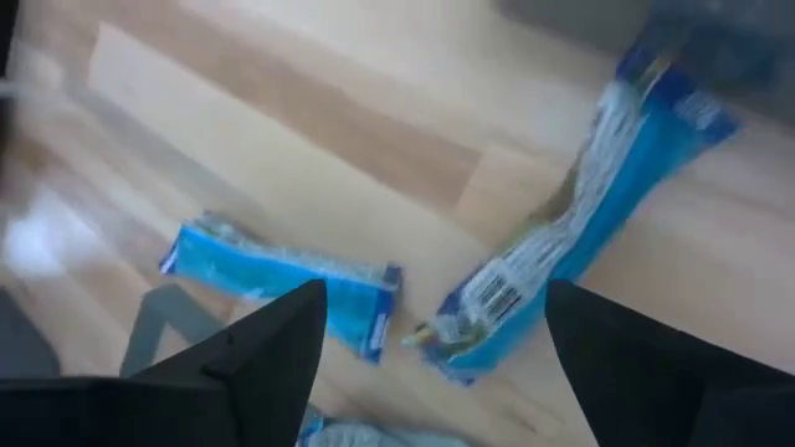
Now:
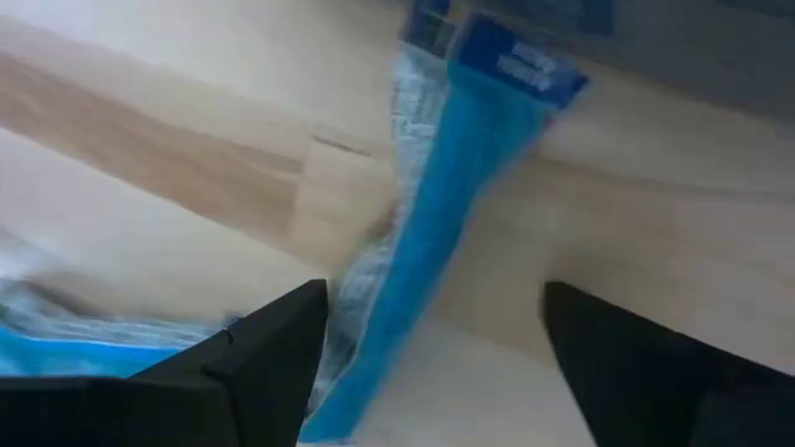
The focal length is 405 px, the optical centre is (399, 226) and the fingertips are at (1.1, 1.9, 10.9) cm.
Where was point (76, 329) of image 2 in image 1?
[267, 252]
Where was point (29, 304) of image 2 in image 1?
[229, 230]
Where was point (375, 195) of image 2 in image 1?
[535, 189]
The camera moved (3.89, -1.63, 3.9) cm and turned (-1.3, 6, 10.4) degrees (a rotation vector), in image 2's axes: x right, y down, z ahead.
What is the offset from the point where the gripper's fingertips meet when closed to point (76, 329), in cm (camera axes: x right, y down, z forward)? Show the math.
Same point in image 1: (267, 252)
Lens distortion: small
With the camera's turn undone = (267, 252) rotated by (1.3, -6, -10.4) degrees = (225, 272)
Parallax in x = 225 − 76 = 149 px
Pixels from centre = 225 − 399 = -174 px
Depth = (focal length × move right − pixels from centre × move ahead) / parallax = (405 × 3.89 − (-174) × 3.9) / 149 = (1575.45 − (-678.6)) / 149 = 2254.05 / 149 = 15.1 cm
Right of the camera ≈ -12.2 cm
Down from the camera ≈ 3.9 cm
From the fingertips = (right, down, depth) − fingertips = (-12.2, 3.9, 15.1) − (1.1, 1.9, 10.9) = (-13.3, 2.0, 4.2) cm
Between the fingers? no
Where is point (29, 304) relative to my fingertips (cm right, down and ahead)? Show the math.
Same point in image 1: (229, 230)
Lens distortion: small
With the camera's turn undone = (229, 230) rotated by (1.3, -6, -10.4) degrees = (180, 257)
Parallax in x = 180 − 29 = 151 px
Pixels from centre = 180 − 399 = -219 px
Depth = (focal length × move right − pixels from centre × move ahead) / parallax = (405 × 3.89 − (-219) × 3.9) / 151 = (1575.45 − (-854.1)) / 151 = 2429.55 / 151 = 16.1 cm
Right of the camera ≈ -14.9 cm
Down from the camera ≈ 3.2 cm
From the fingertips = (right, down, depth) − fingertips = (-14.9, 3.2, 16.1) − (1.1, 1.9, 10.9) = (-16.0, 1.3, 5.2) cm
Between the fingers? no
